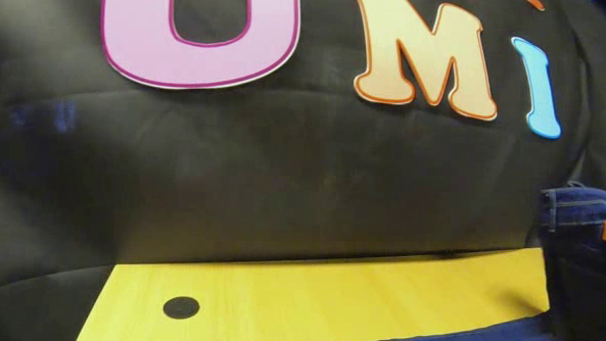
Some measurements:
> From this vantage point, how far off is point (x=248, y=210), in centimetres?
31.5 centimetres.
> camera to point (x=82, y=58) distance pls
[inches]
8.7 inches.
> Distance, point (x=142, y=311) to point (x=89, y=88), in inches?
9.2 inches.
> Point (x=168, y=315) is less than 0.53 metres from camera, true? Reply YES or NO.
YES.
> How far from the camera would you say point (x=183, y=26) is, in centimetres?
23.6 centimetres.
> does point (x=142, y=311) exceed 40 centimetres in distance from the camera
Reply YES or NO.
NO.
